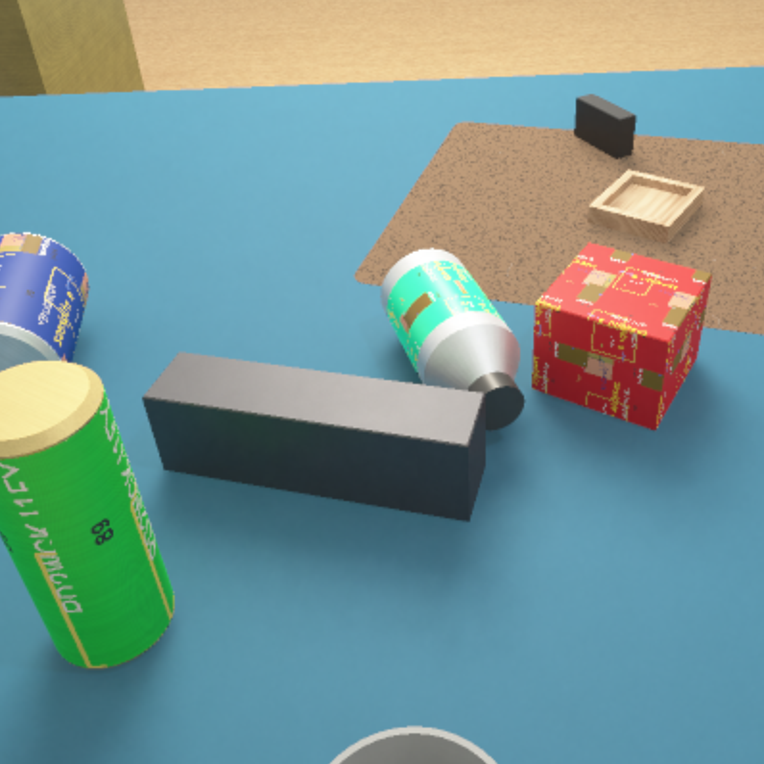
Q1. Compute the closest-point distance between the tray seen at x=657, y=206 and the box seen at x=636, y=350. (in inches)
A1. 5.0 inches

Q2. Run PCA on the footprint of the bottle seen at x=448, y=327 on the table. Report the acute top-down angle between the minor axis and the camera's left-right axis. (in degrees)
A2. 13°

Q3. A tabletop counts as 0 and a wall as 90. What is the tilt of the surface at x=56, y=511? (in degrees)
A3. 90°

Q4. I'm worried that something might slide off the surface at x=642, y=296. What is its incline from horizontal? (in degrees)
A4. 0°

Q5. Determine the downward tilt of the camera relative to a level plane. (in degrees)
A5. 39°

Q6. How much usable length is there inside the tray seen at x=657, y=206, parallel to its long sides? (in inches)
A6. 2.4 inches

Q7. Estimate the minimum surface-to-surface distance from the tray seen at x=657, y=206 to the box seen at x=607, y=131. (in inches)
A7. 2.1 inches

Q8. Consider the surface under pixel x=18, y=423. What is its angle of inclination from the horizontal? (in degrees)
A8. 0°

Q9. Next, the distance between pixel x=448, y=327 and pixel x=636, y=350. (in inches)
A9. 4.0 inches

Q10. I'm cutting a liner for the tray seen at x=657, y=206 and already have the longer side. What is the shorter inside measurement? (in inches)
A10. 2.1 inches

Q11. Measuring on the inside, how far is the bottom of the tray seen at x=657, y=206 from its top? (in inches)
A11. 0.3 inches

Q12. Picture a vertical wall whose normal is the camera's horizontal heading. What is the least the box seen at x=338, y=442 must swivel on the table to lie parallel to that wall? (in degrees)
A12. 17°

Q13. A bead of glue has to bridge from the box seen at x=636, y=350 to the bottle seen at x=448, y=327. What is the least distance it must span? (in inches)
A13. 0.3 inches

